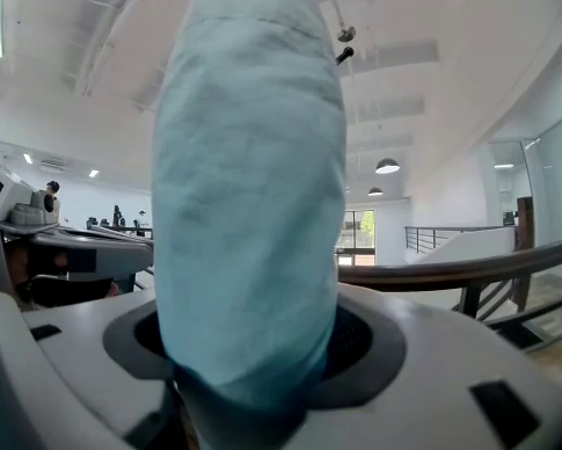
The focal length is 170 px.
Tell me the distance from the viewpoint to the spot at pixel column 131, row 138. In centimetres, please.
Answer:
328 centimetres from the camera.
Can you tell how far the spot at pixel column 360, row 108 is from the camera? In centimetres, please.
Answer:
321 centimetres, roughly.
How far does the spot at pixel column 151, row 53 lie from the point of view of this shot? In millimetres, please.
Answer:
Somewhere near 1513 millimetres.
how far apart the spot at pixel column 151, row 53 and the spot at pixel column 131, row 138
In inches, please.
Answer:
Just about 106 inches.
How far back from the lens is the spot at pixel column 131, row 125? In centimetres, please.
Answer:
Estimated at 289 centimetres.
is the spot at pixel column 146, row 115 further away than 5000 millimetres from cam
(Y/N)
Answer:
N
